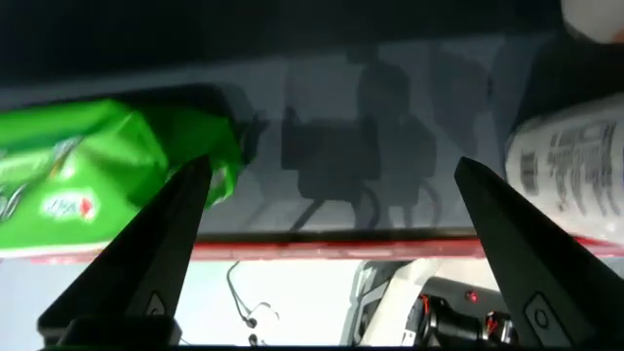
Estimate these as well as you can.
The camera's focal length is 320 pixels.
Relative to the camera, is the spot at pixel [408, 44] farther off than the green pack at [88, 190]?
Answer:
Yes.
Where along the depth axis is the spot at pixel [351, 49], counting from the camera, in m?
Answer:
0.233 m.
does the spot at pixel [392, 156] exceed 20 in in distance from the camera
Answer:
No.
